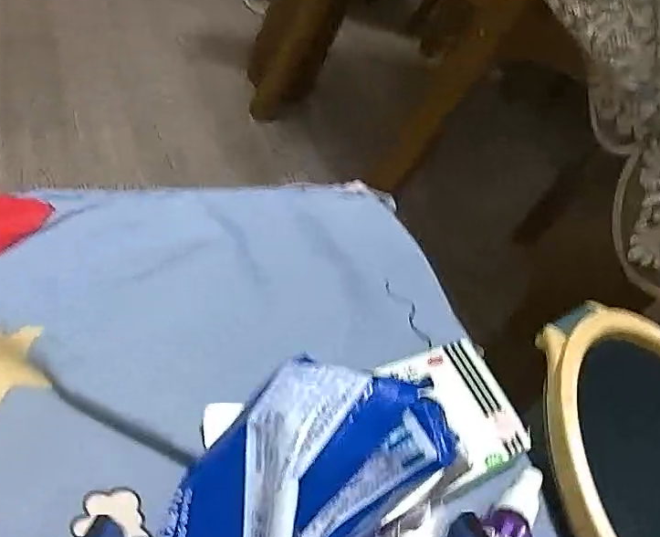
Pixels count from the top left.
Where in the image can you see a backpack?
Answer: I can't spot any backpack.
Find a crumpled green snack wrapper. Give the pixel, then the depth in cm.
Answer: I don't see any crumpled green snack wrapper in this image.
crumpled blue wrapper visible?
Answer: yes
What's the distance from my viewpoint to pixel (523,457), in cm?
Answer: 30.0cm
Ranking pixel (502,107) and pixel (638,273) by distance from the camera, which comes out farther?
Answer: pixel (502,107)
